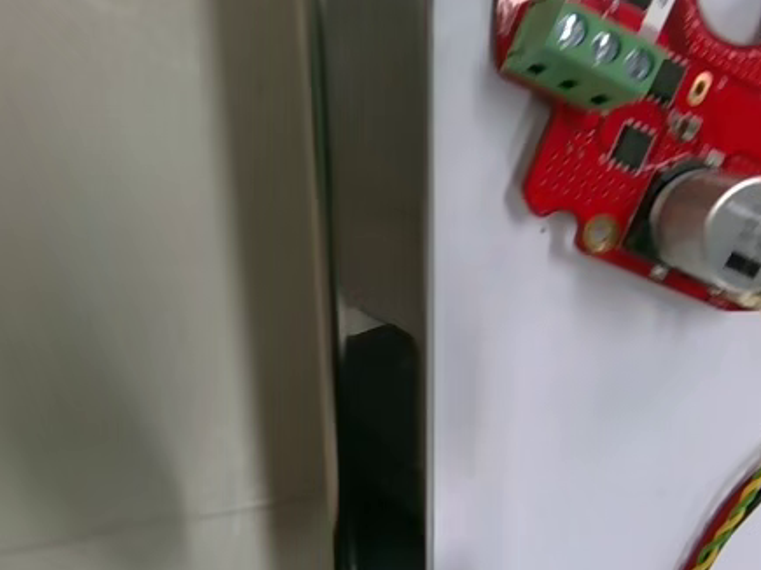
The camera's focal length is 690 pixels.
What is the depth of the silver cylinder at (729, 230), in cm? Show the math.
Real span ~ 1.6 cm
Opposite edges: (724, 289), (734, 176)
Span in pixels = sqrt((734 - 724)**2 + (289 - 176)**2) = 113 px
Distance = focal length * real span / span in pixels = 690 * 1.6 / 113 = 9.8 cm
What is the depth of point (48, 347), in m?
0.09
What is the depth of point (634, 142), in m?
0.11
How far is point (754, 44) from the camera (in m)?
0.10
